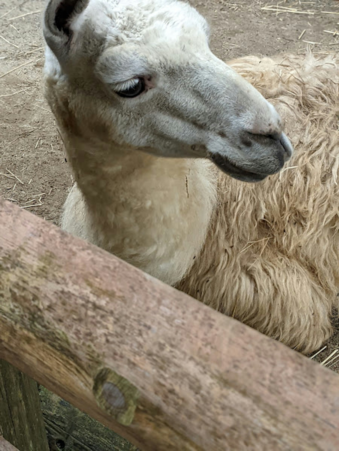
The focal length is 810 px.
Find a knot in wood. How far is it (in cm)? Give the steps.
Location: (115, 395)
Edge pixels: (100, 370), (131, 421)
Apparent span = sqrt((131 - 100)**2 + (421 - 370)**2) = 60 px
Physical span ~ 5.0 cm
Depth = focal length * physical span / apparent span = 810 * 5.0 / 60 = 67.5 cm
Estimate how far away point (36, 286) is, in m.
0.717
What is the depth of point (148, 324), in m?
0.679
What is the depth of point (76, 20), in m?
0.969
